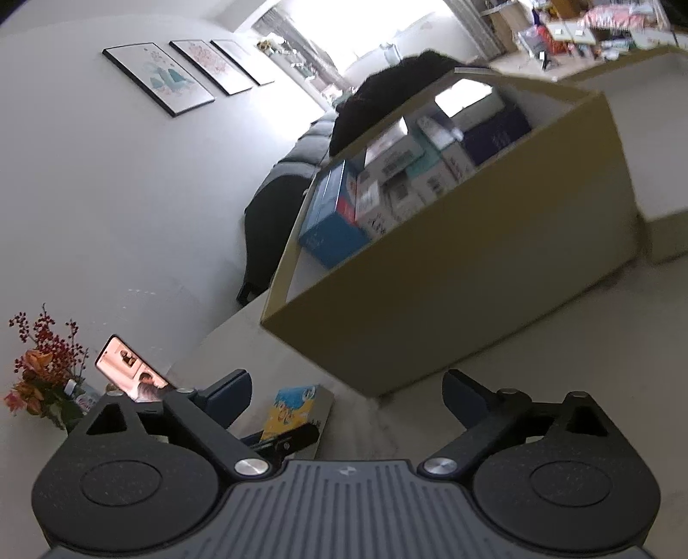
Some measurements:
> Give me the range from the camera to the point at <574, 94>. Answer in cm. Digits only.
11.6
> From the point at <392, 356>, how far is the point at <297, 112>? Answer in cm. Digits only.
307.6
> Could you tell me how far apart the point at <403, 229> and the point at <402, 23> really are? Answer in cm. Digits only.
467.1
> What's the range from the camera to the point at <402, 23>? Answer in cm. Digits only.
305.9
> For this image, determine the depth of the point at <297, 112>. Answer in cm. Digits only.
266.1
